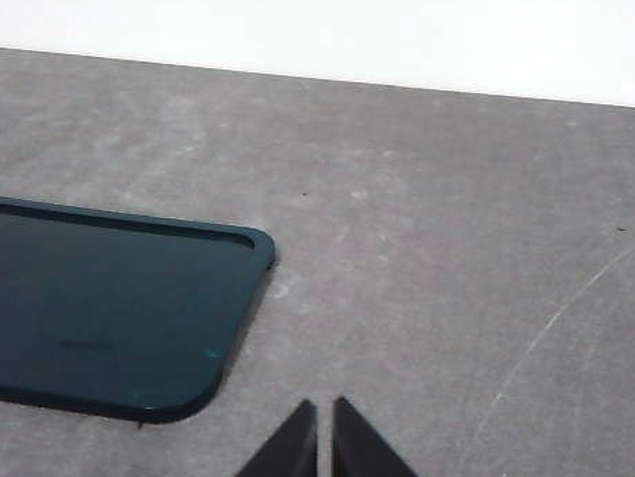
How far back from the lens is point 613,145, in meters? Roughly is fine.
around 0.58 m
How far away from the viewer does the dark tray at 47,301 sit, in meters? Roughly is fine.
around 0.34 m
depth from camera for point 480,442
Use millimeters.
around 267 mm
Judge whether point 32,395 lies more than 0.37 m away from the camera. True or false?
false
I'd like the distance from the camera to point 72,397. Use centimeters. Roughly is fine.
around 27 cm
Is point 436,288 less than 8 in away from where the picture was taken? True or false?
false
